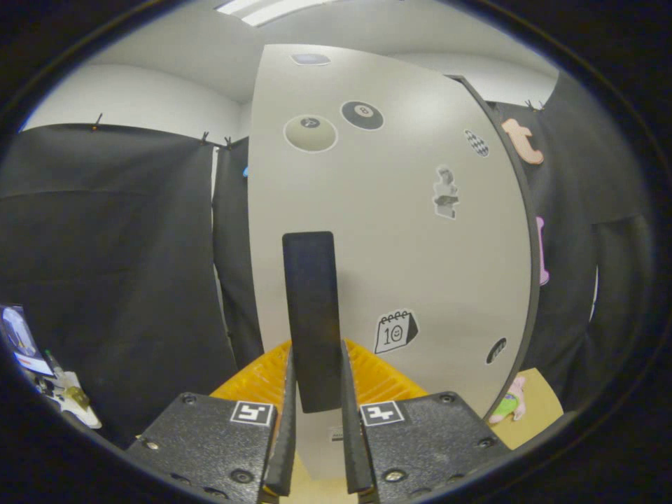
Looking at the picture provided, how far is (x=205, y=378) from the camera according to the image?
2.946ft

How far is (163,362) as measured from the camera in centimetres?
74.0

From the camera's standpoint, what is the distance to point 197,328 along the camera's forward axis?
3.108ft

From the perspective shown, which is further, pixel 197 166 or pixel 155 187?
pixel 197 166

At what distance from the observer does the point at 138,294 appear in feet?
2.383

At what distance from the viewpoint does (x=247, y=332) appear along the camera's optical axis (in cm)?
104.6

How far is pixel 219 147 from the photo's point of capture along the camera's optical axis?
1.171 m

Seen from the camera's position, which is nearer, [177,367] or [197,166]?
[177,367]

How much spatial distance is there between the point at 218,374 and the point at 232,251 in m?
0.791

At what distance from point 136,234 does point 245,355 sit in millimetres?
912

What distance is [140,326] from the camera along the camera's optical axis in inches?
27.36

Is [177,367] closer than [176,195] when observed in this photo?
Yes

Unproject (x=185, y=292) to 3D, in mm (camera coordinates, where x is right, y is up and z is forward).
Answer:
(-737, -226, 935)

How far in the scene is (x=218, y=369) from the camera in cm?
97.6

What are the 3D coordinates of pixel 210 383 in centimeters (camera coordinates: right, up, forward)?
(-66.9, -81.9, 91.2)

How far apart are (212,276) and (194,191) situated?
54.4 cm

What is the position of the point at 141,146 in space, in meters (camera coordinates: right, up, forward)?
(-0.966, 0.644, 0.723)

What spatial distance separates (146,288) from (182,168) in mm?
747

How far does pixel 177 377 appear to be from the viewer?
772mm

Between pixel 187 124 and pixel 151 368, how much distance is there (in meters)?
2.036

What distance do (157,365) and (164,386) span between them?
14.0 centimetres

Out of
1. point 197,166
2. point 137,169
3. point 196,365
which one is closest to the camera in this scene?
point 137,169

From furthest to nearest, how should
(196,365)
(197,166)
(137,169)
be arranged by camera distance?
(197,166), (196,365), (137,169)
